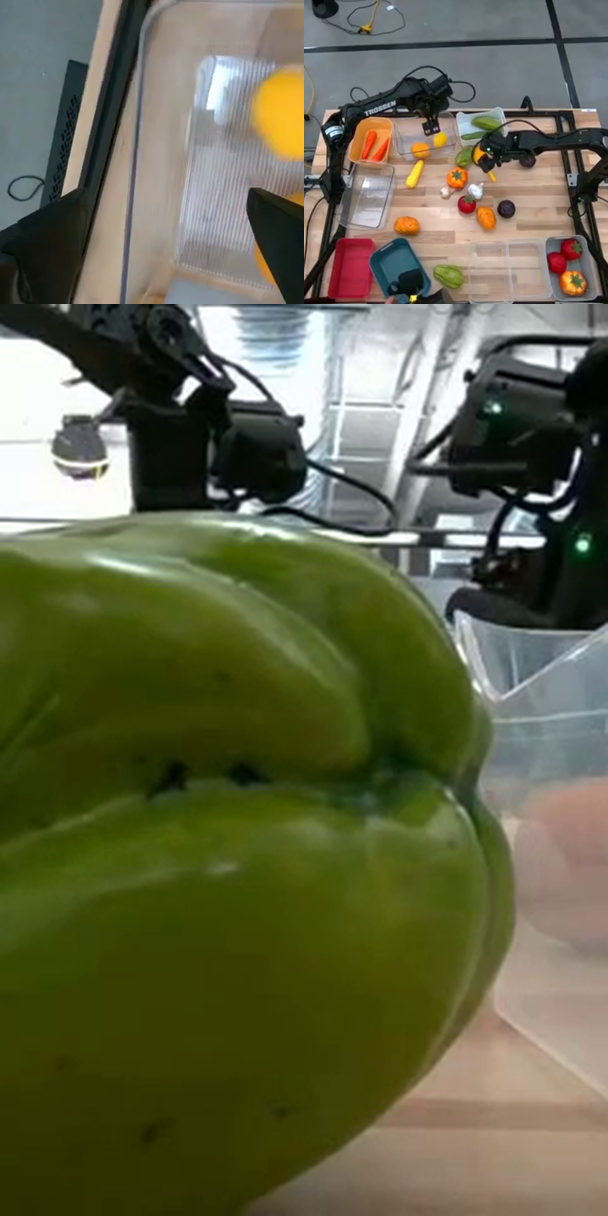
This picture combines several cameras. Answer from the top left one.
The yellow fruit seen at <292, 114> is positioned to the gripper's right.
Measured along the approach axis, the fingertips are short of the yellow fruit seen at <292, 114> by 0.08 meters.
